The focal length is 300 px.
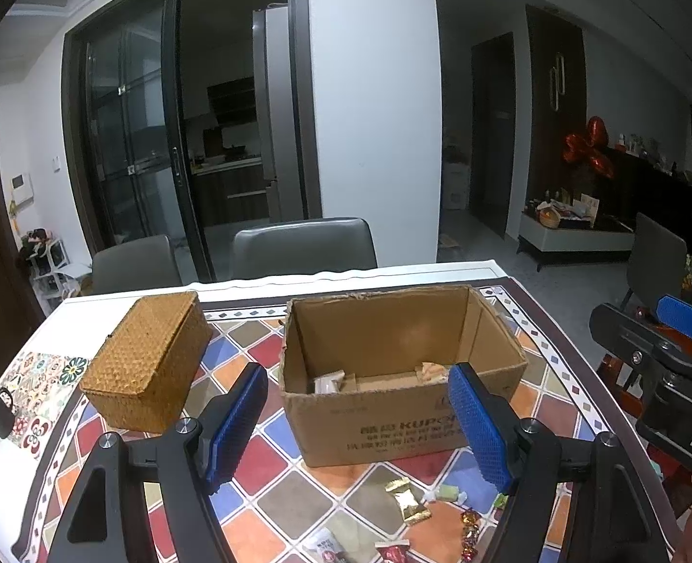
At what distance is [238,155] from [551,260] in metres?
3.535

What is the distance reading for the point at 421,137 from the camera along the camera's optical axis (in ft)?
4.127

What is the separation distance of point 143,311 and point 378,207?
3.856 ft

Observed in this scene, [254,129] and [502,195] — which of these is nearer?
[502,195]

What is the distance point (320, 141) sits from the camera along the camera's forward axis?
1.251 metres

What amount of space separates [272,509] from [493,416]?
0.309 metres

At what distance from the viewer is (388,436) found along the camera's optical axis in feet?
0.888

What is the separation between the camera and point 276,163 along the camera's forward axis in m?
1.480

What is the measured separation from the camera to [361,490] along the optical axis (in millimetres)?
278

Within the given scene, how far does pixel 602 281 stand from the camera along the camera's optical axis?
6.184ft

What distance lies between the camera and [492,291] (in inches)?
24.09

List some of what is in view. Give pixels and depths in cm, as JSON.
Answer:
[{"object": "open cardboard box", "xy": [400, 376], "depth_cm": 41.8}, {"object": "gold packet", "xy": [408, 500], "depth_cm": 25.4}, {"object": "lidded woven basket", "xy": [146, 361], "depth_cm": 34.9}]

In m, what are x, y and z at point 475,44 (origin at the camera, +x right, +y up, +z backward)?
(1.456, 2.770, -2.396)

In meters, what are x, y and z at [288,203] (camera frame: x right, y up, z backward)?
(-0.312, 0.420, -1.553)

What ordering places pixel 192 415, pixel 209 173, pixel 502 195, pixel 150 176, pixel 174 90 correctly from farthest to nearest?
pixel 209 173 → pixel 502 195 → pixel 150 176 → pixel 174 90 → pixel 192 415

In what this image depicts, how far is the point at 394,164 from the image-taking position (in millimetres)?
1320

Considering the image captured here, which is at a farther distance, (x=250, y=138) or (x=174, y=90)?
(x=250, y=138)

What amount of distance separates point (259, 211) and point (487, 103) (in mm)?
2870
